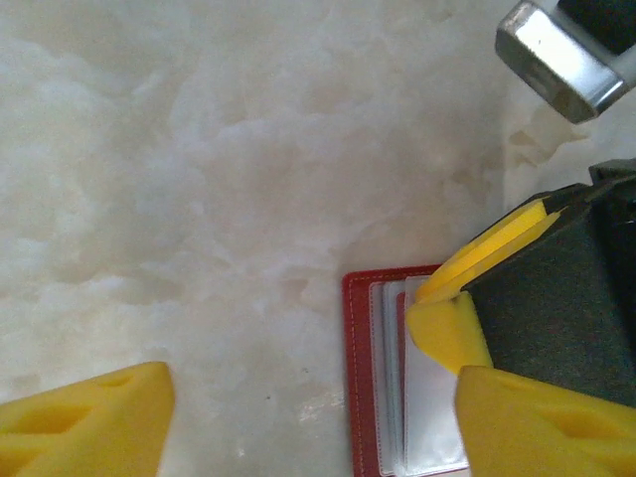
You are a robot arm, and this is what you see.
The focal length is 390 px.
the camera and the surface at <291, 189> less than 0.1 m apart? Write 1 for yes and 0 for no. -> 0
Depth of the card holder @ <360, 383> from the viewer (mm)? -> around 184 mm
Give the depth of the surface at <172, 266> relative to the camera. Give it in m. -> around 0.172 m
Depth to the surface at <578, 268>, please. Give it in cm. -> around 10.0 cm
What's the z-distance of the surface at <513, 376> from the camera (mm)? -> around 84 mm
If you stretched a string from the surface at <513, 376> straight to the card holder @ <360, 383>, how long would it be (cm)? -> around 10.9 cm
